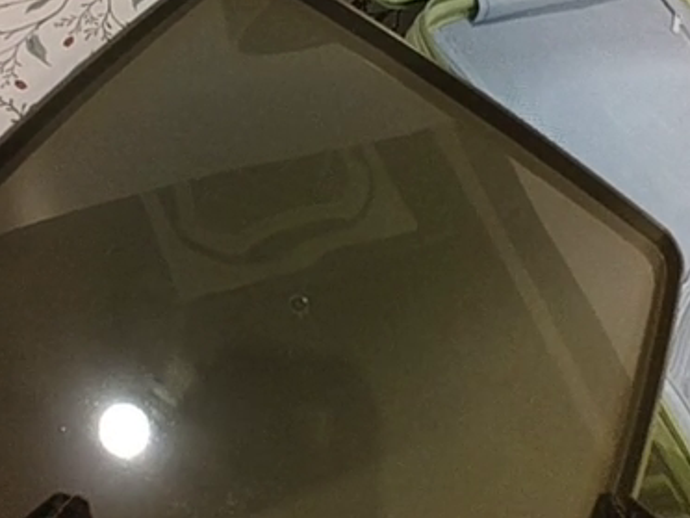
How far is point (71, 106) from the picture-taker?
0.159m

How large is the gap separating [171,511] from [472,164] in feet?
0.454

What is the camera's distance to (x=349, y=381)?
0.516ft

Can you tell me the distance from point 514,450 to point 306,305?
6.9 cm

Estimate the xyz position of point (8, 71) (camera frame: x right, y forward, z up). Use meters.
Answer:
(-0.236, 0.385, 0.128)

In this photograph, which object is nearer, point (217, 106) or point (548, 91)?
point (217, 106)

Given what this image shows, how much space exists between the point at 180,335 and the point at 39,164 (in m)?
0.058

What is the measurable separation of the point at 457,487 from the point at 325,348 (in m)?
0.050

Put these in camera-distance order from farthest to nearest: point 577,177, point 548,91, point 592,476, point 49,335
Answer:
point 548,91
point 577,177
point 592,476
point 49,335

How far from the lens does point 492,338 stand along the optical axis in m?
0.177

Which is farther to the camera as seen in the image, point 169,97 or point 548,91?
point 548,91

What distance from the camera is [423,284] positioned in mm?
177

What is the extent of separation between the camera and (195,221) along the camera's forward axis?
0.523ft

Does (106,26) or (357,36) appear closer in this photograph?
(357,36)

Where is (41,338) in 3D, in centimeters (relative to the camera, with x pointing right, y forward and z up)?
(-6.9, 13.2, -1.9)

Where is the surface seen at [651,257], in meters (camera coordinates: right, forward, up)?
(0.112, 0.213, -0.001)

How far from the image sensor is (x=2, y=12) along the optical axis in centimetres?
40.3

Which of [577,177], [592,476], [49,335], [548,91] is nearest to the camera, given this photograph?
[49,335]

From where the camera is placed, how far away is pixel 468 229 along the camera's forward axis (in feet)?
0.625

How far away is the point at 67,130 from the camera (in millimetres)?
156

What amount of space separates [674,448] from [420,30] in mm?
286

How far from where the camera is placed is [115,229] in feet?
0.493
